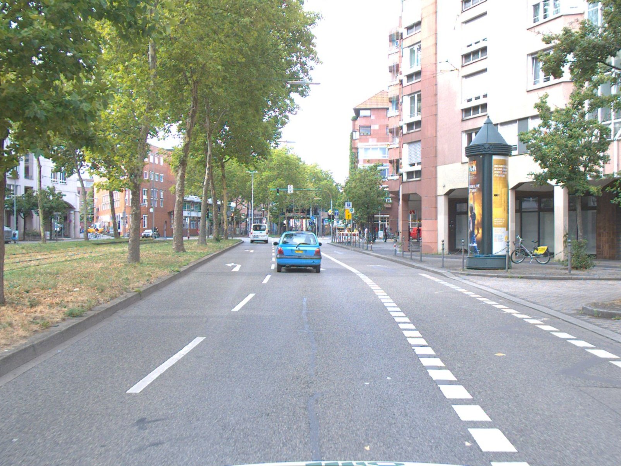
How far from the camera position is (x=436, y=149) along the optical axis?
113ft

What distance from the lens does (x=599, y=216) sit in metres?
27.9

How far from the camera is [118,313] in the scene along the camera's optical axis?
10990mm

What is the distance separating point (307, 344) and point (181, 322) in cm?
266

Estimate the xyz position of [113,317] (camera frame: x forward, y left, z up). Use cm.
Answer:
(1060, 331, -136)

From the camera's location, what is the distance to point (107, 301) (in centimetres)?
1145

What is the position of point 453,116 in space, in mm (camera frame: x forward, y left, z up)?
(33178, -7622, 5895)

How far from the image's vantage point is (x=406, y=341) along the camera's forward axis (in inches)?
341

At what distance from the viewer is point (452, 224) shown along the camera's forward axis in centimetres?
3752

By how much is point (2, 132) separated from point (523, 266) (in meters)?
18.9

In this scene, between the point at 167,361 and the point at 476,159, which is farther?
the point at 476,159

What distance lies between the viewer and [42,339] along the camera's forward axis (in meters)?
7.70

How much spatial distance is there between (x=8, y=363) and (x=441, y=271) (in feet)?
57.8

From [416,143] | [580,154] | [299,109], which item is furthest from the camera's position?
[299,109]

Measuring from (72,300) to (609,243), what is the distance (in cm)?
2389

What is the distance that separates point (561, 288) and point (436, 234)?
1837 centimetres

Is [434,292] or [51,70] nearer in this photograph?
[51,70]

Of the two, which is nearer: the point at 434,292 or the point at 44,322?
the point at 44,322

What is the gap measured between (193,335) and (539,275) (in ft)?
45.1

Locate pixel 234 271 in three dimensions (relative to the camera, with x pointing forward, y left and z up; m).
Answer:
(22.09, 2.67, -1.28)

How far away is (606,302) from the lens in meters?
12.1

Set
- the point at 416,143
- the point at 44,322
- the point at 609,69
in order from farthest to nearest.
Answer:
the point at 416,143
the point at 609,69
the point at 44,322

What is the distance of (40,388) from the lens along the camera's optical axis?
235 inches
